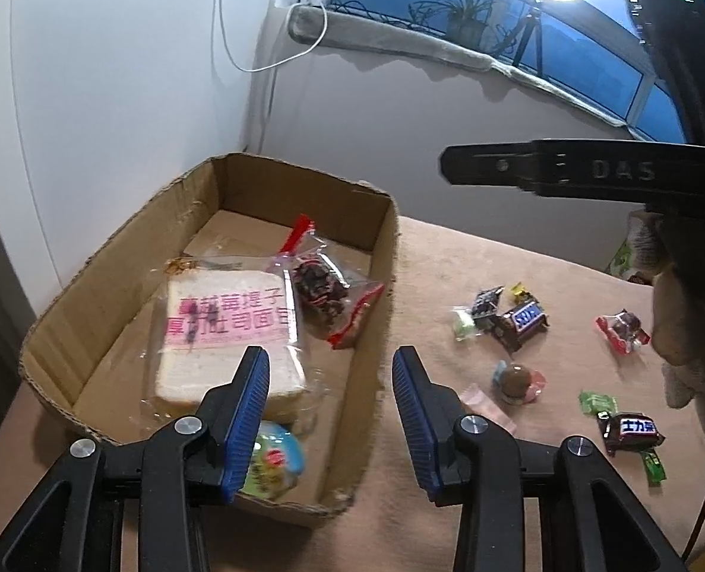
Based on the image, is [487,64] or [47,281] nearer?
[47,281]

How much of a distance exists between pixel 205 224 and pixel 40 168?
16.2cm

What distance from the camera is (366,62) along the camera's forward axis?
2.085 ft

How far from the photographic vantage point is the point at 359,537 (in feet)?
0.534

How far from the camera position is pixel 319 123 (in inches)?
28.63

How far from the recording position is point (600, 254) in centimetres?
94.0

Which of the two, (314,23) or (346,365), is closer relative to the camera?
(346,365)

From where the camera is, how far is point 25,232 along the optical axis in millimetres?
153

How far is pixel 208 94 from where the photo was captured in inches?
16.81

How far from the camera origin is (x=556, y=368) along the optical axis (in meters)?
0.293

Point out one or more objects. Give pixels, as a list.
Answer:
- cardboard box (386, 248)

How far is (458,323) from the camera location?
0.295m

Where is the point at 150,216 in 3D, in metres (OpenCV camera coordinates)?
(-0.141, -0.048, 0.225)

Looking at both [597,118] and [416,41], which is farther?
[597,118]

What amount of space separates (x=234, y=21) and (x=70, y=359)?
1.649 feet

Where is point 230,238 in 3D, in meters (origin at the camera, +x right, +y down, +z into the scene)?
(-0.106, -0.040, 0.302)

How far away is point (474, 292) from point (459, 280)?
0.061ft

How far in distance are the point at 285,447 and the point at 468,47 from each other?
1.338m
